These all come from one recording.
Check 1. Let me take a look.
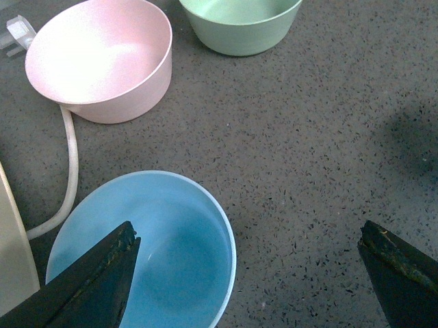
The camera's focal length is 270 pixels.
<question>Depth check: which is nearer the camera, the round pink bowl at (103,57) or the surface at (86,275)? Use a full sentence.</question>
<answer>Of the round pink bowl at (103,57) and the surface at (86,275), the one in front from the camera's view is the surface at (86,275).</answer>
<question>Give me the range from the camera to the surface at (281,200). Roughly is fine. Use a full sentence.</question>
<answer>From where the picture was taken, the surface at (281,200) is about 20 centimetres away.</answer>
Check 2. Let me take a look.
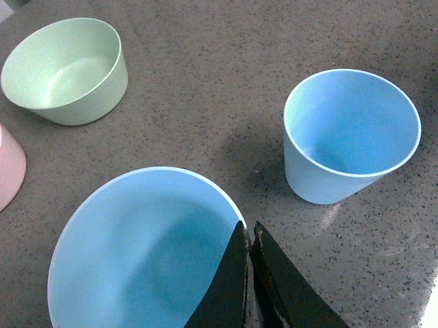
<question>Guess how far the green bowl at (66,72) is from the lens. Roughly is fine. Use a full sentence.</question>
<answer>The green bowl at (66,72) has a depth from the camera of 31 centimetres.</answer>
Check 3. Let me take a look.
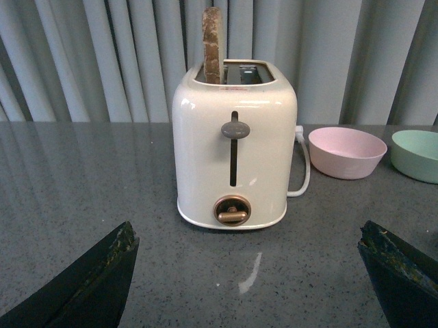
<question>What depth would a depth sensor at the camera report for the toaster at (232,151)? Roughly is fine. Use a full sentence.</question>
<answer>The estimated depth of the toaster at (232,151) from the camera is 25 centimetres.</answer>
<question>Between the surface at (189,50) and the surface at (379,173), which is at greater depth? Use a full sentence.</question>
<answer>Looking at the surface at (189,50) and the surface at (379,173), the one further back is the surface at (189,50).</answer>
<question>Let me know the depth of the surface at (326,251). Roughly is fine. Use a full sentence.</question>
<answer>Judging by eye, the surface at (326,251) is 29 centimetres from the camera.</answer>
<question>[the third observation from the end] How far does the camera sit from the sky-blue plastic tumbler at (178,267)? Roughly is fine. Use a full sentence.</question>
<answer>Along the camera's viewing axis, the sky-blue plastic tumbler at (178,267) is 19 centimetres out.</answer>
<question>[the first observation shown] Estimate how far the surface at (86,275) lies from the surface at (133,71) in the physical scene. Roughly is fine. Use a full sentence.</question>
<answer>The 3D distance between the surface at (133,71) and the surface at (86,275) comes to 23 centimetres.</answer>
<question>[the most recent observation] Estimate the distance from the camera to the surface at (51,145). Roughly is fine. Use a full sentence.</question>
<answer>The surface at (51,145) has a depth from the camera of 53 centimetres.</answer>
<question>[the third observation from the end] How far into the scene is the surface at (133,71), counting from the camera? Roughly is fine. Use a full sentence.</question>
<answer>The distance between the camera and the surface at (133,71) comes out to 26 centimetres.</answer>
